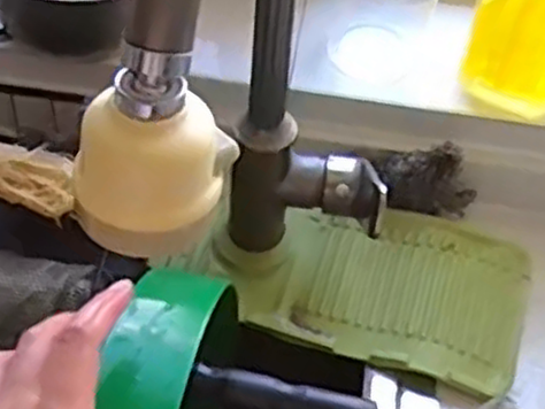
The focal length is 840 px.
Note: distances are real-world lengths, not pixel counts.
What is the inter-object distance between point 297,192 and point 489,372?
6.99 inches

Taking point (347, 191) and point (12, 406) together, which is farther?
point (347, 191)

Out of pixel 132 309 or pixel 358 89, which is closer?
pixel 132 309

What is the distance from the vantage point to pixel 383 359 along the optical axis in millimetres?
590

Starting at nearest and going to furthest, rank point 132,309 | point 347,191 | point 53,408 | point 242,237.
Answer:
point 53,408, point 132,309, point 347,191, point 242,237

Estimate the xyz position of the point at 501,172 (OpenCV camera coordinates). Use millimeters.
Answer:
(184, -26, 678)

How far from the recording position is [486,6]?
1.990 feet

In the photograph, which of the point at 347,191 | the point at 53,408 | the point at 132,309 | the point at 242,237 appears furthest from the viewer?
the point at 242,237

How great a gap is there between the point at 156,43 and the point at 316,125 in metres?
0.376

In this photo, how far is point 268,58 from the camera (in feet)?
1.635

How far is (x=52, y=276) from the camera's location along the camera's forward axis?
1.801 ft

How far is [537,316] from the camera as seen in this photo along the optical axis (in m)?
0.634

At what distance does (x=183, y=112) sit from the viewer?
0.280 m

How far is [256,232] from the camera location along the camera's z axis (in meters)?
0.615

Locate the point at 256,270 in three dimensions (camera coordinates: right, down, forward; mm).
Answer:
(-12, 48, 621)

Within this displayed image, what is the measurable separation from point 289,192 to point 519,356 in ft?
0.667

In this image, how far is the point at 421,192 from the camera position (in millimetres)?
635

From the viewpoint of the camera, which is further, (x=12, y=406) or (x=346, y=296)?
(x=346, y=296)

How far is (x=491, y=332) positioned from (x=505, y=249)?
71 millimetres

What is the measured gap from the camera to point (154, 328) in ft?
1.419

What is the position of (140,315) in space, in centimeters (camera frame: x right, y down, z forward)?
(-6.9, 5.7, 44.1)

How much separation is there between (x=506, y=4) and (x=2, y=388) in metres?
0.424

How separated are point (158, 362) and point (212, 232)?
228 millimetres
